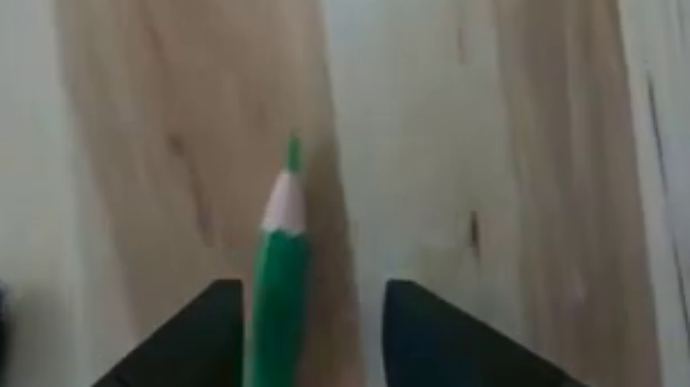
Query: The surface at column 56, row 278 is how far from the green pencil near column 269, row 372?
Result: 3.8 centimetres
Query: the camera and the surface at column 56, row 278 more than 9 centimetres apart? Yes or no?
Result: Yes
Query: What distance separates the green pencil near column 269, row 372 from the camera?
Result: 10.8 centimetres
